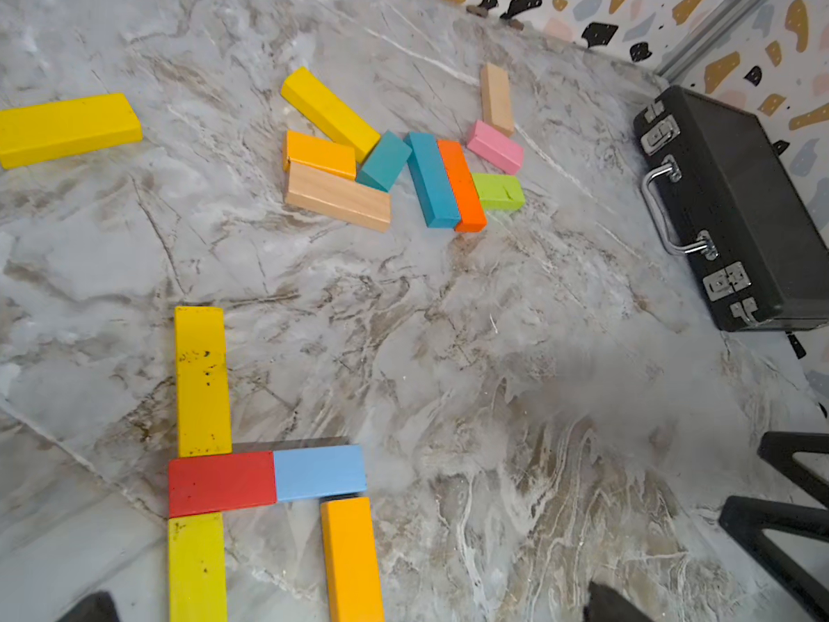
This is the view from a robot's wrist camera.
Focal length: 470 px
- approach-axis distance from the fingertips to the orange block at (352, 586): 126 mm.
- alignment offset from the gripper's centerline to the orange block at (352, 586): 2 mm right, 155 mm down.
